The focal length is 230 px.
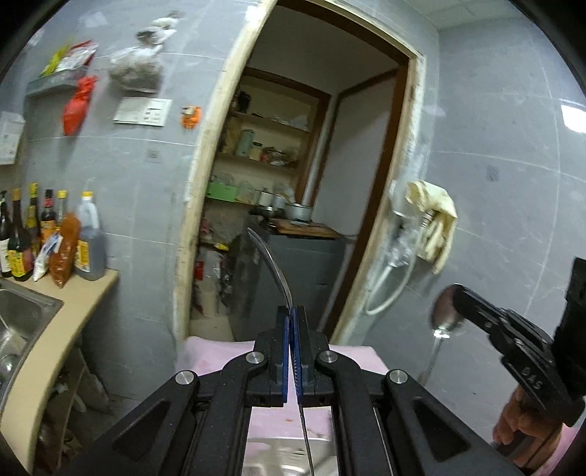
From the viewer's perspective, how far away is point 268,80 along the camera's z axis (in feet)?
4.871

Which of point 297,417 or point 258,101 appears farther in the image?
point 258,101

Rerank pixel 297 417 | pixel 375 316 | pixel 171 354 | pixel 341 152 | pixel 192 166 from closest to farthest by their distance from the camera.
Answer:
pixel 297 417, pixel 192 166, pixel 171 354, pixel 375 316, pixel 341 152

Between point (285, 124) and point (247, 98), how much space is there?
1.359 feet

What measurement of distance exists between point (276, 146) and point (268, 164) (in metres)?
0.213

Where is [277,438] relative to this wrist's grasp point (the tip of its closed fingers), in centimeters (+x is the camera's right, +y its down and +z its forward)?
(-1.3, 16.4, 5.5)

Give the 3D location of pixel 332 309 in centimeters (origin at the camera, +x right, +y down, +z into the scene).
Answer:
(20.9, 26.5, 107.2)

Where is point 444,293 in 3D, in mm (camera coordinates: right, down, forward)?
(123, 30, 148)

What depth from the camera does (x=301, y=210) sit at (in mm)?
1418

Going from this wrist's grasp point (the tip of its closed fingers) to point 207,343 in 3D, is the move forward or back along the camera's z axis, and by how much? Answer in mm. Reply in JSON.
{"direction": "forward", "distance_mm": 312}

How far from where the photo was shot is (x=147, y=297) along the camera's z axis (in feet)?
2.097

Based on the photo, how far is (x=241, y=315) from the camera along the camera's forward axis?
1.365 meters

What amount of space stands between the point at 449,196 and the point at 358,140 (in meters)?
0.858

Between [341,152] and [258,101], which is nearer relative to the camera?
[341,152]

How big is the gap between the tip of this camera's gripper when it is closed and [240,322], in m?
1.354

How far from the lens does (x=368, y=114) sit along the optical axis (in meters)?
1.212

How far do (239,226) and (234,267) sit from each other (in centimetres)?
46.7

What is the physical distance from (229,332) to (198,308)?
317 mm

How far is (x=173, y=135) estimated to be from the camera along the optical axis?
507 millimetres

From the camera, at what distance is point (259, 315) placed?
47.65 inches

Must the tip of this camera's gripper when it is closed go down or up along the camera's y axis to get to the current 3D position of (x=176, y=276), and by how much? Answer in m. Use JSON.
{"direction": "down", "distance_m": 0.033}

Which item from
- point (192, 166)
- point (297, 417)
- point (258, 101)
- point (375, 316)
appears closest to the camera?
point (297, 417)

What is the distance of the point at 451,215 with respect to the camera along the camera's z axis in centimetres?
60.1

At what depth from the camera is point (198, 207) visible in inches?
25.05

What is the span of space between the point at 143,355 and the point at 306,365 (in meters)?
0.931

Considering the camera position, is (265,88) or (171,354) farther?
(265,88)

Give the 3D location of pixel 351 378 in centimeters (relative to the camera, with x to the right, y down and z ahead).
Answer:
(2.1, 4.2, 6.7)
